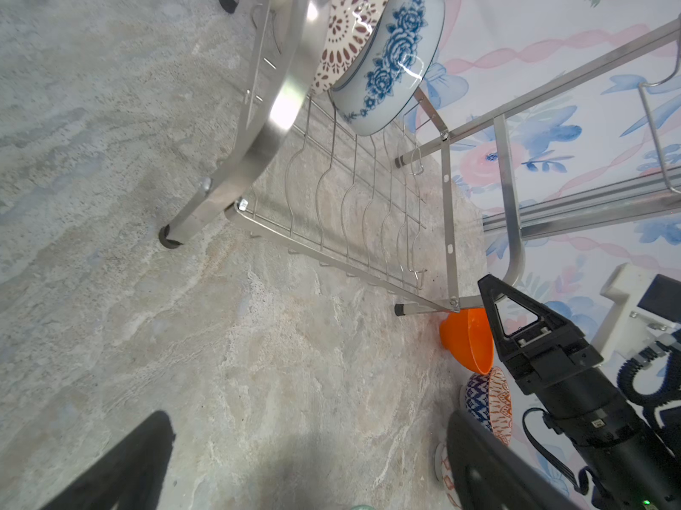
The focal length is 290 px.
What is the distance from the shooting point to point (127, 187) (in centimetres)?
17.6

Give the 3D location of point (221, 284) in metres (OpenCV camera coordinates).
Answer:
(-0.094, 0.022, 0.215)

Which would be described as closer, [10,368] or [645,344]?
[10,368]

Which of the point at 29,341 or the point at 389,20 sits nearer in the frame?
the point at 29,341

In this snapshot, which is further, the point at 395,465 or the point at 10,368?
the point at 395,465

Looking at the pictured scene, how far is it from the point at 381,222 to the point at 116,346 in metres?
0.332

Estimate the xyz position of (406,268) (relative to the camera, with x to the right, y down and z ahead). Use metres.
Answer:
(0.095, 0.020, 0.440)

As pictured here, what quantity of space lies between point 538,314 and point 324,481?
9.74 inches

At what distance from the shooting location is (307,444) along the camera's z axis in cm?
25.3

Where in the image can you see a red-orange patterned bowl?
(491, 406)

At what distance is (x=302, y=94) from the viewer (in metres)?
0.109

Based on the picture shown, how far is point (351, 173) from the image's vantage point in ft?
1.233

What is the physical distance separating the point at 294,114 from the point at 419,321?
39.2 cm

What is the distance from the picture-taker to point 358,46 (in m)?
0.198

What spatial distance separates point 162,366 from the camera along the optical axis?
0.175 metres

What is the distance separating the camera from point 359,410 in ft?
1.031

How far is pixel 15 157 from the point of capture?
13.7 cm

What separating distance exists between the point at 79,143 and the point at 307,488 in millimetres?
300
